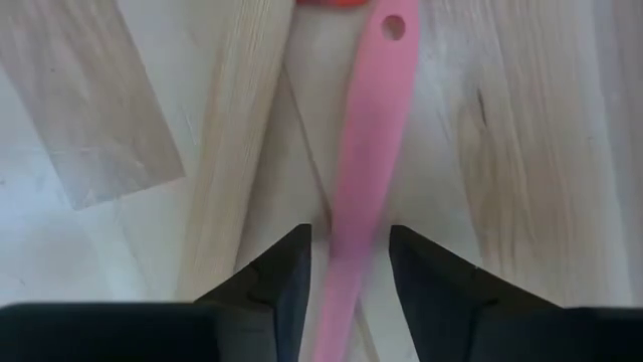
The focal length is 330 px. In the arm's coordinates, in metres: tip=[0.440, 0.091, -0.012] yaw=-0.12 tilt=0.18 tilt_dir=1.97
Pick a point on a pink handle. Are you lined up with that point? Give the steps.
Pink handle: pixel (347, 272)
Going straight down, the gripper lands at: (353, 238)
Gap right in the image ≈ -0.002 m
Gap up in the image ≈ -0.012 m
Image right, in the arm's axes = (cos(yaw), sin(yaw)) = (cos(-0.12), sin(-0.12)) = (0.993, -0.120)
Image up, in the arm's axes = (-sin(yaw), cos(yaw)) = (0.120, 0.993)
Move = gap right × image right + gap up × image up = -0.002 × (0.993, -0.120) + (-0.012) × (0.120, 0.993) = (-0.003, -0.012) m
Target = tip + move = (0.440, 0.091) + (-0.003, -0.012) = (0.437, 0.079) m
Distance to move = √((-0.003)² + (-0.012)²) = 0.012 m
Lined up (within 0.02 m)? 0.012 < 0.02, so yes
